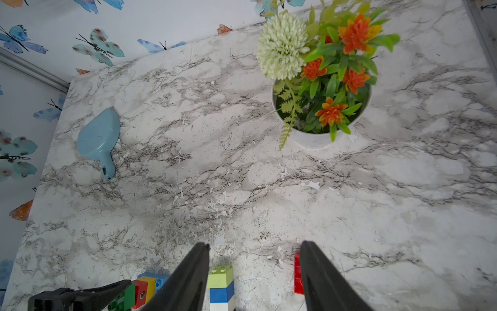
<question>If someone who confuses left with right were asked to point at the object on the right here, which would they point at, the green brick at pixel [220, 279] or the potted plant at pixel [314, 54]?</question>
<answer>the green brick</answer>
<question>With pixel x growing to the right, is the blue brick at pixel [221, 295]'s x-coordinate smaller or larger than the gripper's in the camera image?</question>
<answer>smaller</answer>
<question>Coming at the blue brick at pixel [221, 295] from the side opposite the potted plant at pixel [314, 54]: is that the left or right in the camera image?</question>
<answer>left</answer>
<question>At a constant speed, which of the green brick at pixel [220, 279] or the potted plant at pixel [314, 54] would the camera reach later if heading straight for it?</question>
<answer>the green brick</answer>
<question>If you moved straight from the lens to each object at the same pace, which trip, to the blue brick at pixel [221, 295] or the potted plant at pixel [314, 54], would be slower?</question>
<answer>the blue brick</answer>
